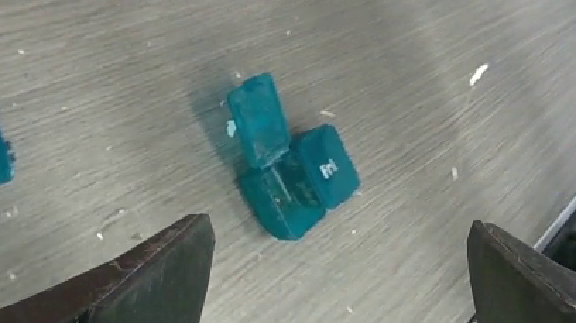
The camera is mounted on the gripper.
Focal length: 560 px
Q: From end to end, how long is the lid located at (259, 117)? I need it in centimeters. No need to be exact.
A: Around 4 cm long.
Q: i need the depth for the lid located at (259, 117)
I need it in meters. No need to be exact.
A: Roughly 0.25 m from the viewpoint.
